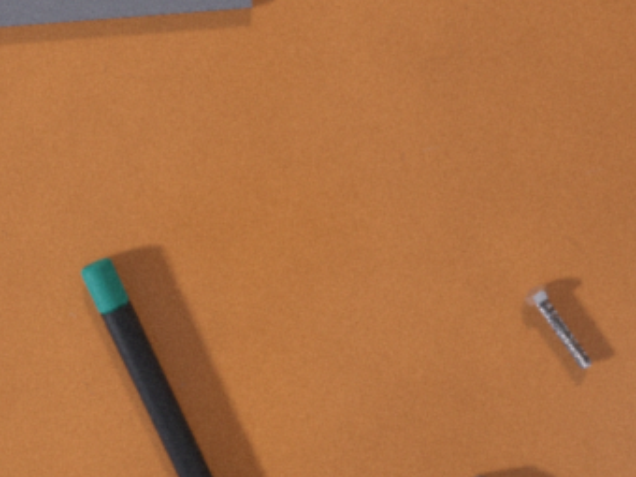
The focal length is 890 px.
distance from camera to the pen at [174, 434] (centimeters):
26.6
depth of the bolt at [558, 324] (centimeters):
27.3
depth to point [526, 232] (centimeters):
27.2
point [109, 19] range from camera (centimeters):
25.1
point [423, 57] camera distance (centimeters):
26.0
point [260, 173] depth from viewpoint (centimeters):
26.3
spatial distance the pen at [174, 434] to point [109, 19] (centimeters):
12.3
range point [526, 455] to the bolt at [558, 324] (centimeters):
4.5
